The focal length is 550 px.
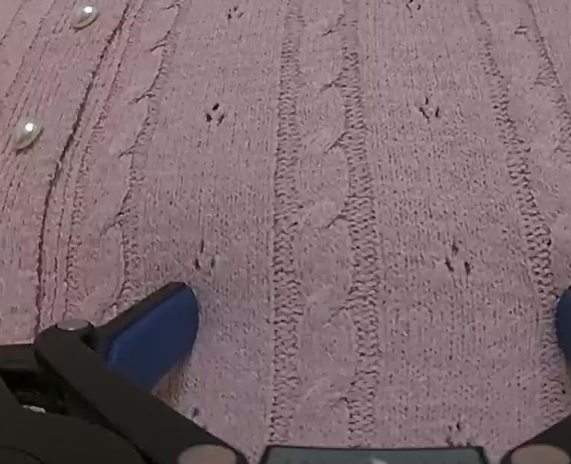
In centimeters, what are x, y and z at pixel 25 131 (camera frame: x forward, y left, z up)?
(15.4, 7.9, 2.7)

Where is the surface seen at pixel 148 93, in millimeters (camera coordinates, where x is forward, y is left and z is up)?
(154, 40, 39)

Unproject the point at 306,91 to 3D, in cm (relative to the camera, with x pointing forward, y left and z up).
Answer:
(14.6, -0.5, 3.7)

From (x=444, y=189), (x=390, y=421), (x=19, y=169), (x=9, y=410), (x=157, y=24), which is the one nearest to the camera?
(x=9, y=410)

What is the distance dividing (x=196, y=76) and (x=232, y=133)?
0.084 feet

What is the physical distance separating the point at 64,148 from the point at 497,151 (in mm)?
115

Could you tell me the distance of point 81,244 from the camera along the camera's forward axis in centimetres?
13.2

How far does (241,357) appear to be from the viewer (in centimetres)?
11.4

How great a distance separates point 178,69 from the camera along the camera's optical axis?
157 mm

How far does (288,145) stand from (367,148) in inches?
0.78

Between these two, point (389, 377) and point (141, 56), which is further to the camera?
point (141, 56)

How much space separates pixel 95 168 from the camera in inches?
5.63

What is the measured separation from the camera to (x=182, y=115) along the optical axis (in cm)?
14.8

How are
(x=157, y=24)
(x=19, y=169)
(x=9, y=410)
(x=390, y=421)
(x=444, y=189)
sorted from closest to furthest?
(x=9, y=410) → (x=390, y=421) → (x=444, y=189) → (x=19, y=169) → (x=157, y=24)

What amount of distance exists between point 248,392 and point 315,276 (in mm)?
29

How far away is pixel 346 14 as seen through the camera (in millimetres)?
160

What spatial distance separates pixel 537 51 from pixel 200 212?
0.10 meters

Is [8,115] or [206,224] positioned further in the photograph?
[8,115]

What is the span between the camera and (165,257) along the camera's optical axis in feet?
0.42

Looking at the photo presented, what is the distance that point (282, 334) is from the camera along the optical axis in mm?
116

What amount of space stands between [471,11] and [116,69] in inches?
4.37

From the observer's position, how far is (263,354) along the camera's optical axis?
114mm

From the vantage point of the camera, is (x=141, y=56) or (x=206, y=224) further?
(x=141, y=56)
